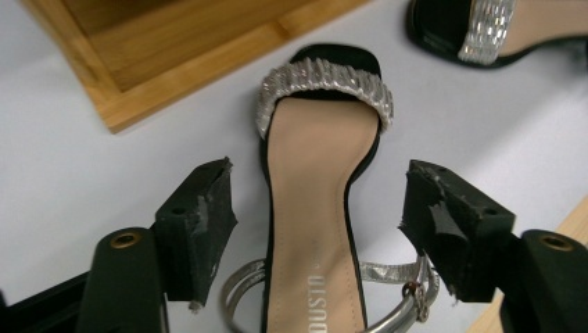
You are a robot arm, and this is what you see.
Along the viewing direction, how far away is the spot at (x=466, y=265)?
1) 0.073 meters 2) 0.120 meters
1
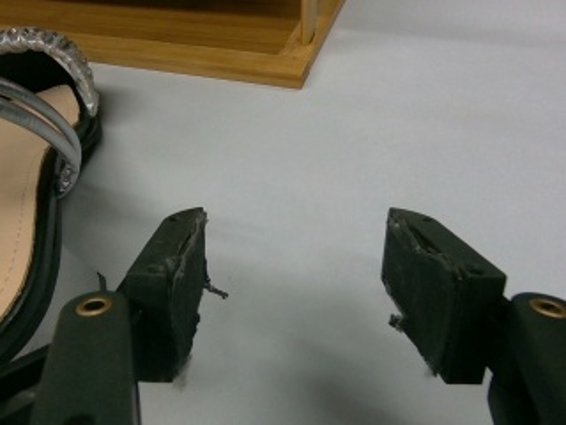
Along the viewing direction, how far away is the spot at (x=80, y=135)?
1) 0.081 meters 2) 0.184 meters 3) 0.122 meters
2
